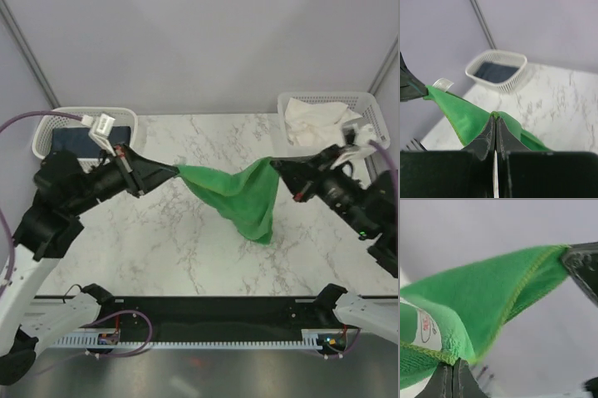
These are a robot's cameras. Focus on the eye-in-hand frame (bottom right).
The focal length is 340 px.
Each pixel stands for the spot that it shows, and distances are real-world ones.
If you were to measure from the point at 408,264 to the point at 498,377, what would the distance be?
0.402m

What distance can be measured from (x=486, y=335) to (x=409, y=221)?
0.771m

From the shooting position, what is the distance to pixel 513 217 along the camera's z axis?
0.810m

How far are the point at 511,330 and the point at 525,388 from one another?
0.580ft

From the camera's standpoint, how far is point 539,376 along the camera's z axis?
924 mm

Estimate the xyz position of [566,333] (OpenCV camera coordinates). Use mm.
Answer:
(163, 87, 865)

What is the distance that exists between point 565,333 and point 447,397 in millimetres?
792

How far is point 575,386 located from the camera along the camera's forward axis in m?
0.901

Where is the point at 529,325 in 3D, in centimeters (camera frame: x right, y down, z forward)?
(7.6, 6.8, 88.6)

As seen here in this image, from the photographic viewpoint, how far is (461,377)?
0.372 feet

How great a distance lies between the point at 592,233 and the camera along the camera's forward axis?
2.526 ft

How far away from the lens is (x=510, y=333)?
91.2cm

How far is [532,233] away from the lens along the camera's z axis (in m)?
0.809

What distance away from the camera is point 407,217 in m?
0.885

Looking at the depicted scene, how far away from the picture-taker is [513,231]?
2.692ft

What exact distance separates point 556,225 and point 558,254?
0.512 meters

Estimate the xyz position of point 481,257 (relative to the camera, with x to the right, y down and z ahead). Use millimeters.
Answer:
(-45, -101, 863)
